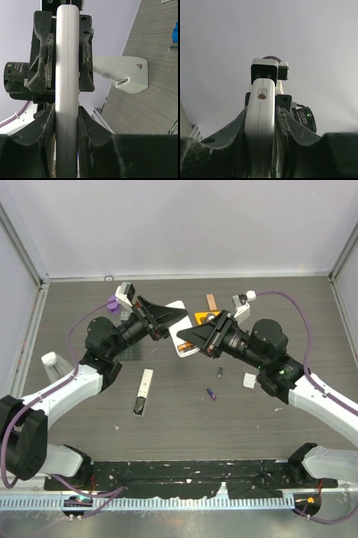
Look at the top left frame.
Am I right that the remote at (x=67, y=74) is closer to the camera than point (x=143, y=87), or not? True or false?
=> true
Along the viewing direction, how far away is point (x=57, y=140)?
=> roughly 11.1 cm
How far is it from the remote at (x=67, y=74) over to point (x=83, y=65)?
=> roughly 1.6 cm
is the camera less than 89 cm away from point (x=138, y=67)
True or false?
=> true
